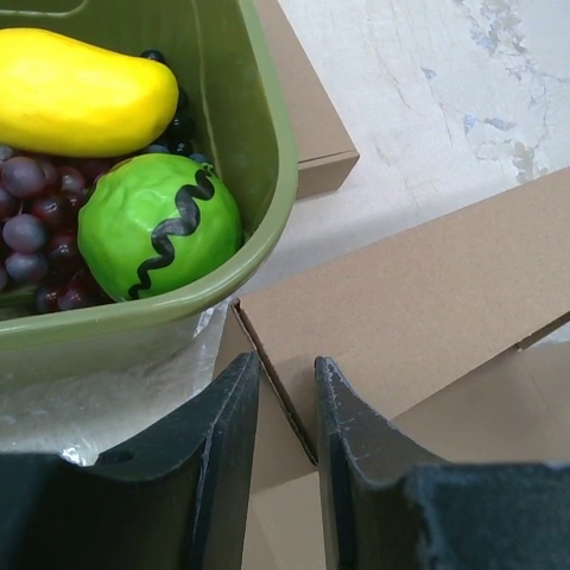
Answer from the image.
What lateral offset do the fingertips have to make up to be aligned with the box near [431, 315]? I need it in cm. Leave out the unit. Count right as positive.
+5.2
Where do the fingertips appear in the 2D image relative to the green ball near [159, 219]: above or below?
below
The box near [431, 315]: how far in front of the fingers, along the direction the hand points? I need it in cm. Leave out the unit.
2.4
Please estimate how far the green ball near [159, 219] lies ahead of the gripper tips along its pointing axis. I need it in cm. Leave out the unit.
8.1
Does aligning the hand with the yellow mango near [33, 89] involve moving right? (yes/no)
no
